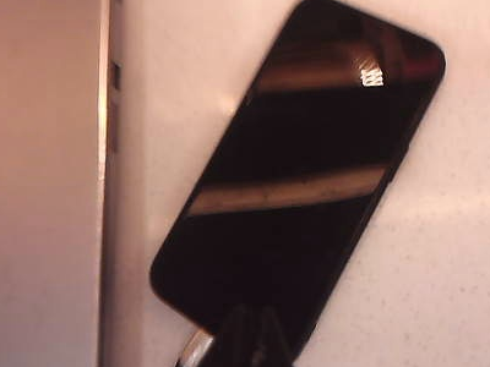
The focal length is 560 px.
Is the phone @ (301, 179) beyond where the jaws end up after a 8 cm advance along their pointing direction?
Yes

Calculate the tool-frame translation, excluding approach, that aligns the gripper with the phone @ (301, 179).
Right: 0.3 cm / down: 7.6 cm

